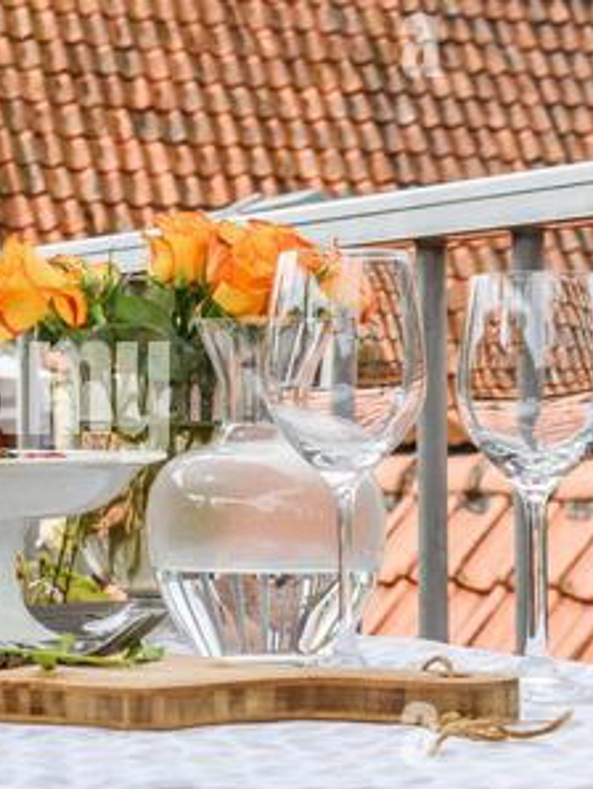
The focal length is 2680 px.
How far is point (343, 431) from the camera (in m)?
1.462
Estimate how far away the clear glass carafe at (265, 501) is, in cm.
154.6
